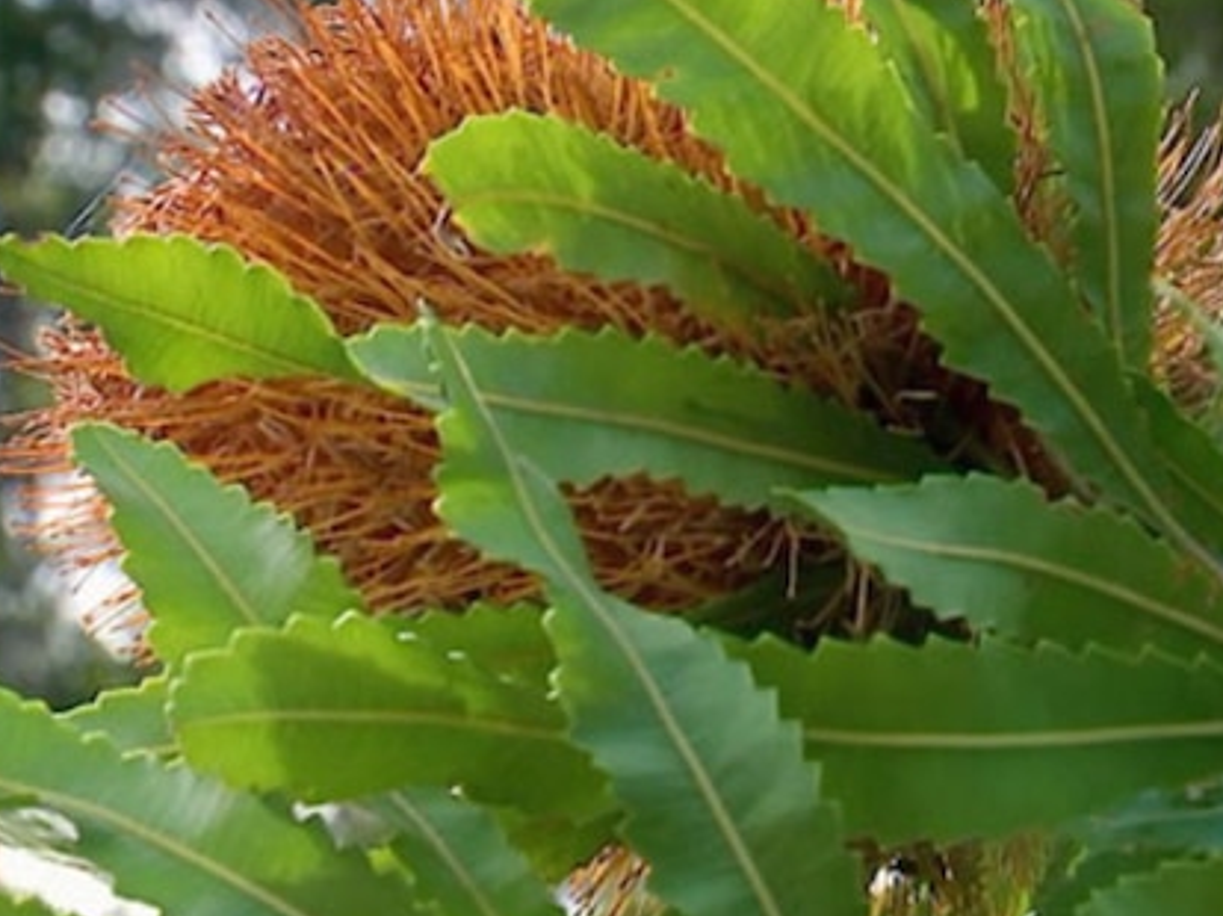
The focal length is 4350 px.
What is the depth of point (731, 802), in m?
0.445
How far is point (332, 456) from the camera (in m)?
0.513
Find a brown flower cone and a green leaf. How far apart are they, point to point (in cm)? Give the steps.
Brown flower cone: at (406, 252), depth ≈ 51.3 cm
Green leaf: at (760, 84), depth ≈ 48.6 cm
Offset across the image ≈ 4.5 cm
Depth offset = 51.3 - 48.6 = 2.7 cm
Total distance = √(offset across the image² + depth offset²) = √(4.5² + 2.7²) = 5.2 cm
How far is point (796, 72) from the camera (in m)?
0.488
